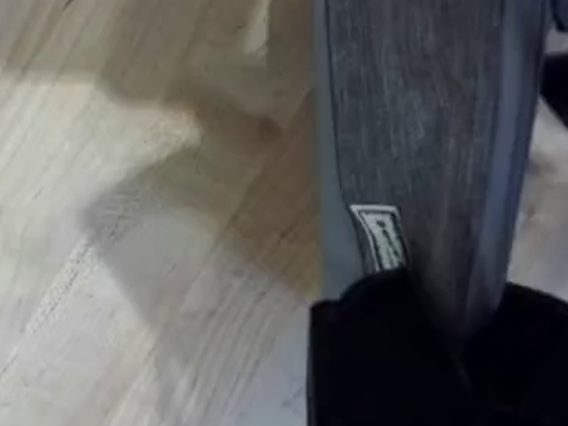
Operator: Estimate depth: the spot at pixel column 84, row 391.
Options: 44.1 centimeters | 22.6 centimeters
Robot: 22.6 centimeters
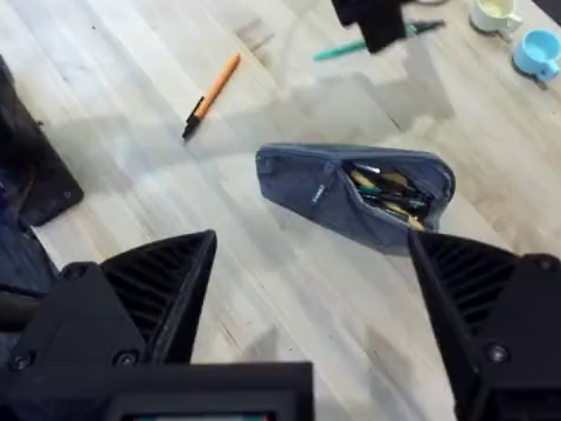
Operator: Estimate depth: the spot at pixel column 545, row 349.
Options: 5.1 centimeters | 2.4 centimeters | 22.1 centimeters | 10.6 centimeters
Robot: 10.6 centimeters
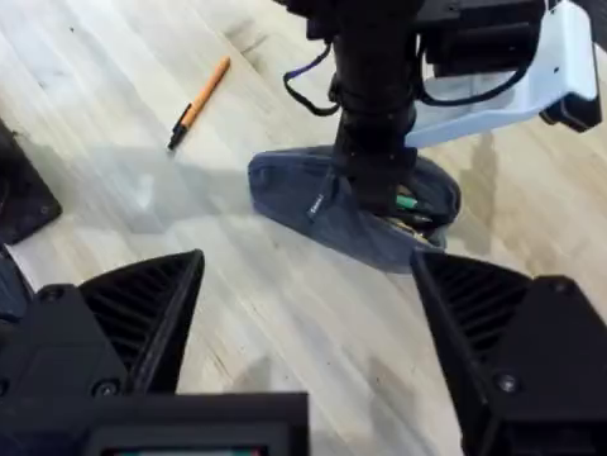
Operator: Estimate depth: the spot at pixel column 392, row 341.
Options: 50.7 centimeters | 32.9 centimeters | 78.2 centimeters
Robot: 50.7 centimeters
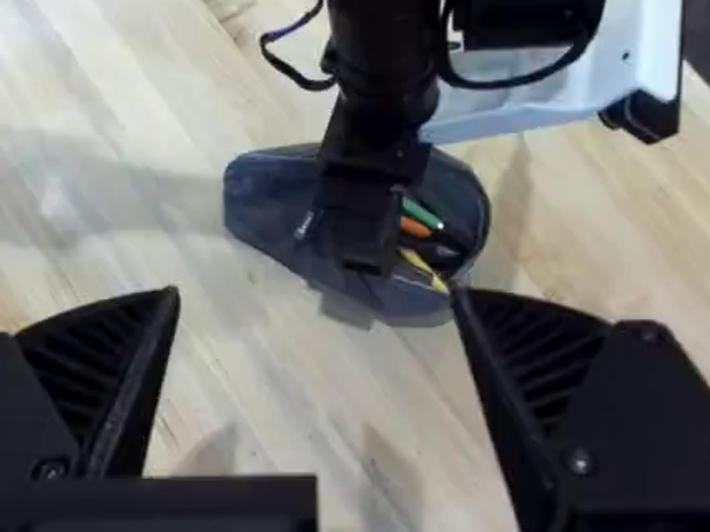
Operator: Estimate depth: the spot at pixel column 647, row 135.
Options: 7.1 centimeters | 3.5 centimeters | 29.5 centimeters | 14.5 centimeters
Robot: 29.5 centimeters
